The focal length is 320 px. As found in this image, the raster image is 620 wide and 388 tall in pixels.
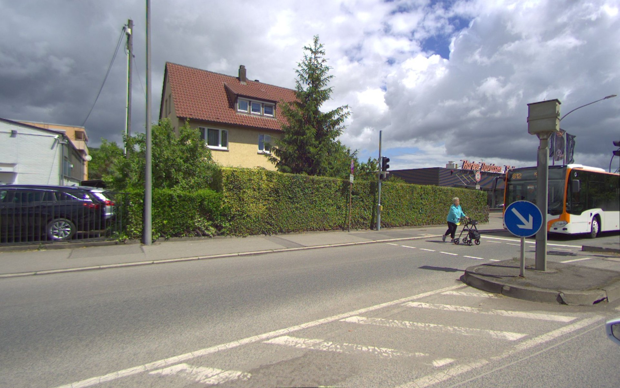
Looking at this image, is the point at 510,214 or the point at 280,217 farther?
the point at 280,217

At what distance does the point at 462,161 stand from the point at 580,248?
961 inches

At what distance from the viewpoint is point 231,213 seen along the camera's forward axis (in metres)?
10.5

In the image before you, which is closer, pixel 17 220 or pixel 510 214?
pixel 510 214

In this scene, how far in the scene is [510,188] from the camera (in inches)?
589

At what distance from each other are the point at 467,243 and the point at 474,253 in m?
1.88

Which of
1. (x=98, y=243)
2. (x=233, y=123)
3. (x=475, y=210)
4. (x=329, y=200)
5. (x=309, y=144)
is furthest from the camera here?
(x=233, y=123)

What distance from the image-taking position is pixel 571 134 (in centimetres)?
3114

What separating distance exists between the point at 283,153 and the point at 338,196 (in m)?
4.34

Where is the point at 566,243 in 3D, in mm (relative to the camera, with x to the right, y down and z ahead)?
(8416, 1507, 10507)

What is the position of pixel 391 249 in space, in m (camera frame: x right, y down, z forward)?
(2.23, 1.45, 8.99)

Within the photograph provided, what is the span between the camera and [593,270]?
5.92m

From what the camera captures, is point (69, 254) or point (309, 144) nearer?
point (69, 254)

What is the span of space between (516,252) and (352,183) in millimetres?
6391

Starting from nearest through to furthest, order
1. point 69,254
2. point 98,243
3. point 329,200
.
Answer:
point 69,254 → point 98,243 → point 329,200

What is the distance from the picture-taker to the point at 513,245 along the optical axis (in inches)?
395

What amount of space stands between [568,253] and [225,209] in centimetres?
1003

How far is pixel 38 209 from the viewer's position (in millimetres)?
8281

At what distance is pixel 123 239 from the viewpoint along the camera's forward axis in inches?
346

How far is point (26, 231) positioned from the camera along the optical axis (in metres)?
8.31

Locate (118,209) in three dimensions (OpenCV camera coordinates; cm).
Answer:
(-543, 35, 891)

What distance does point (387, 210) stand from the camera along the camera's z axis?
14.8 m

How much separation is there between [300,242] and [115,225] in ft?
21.1
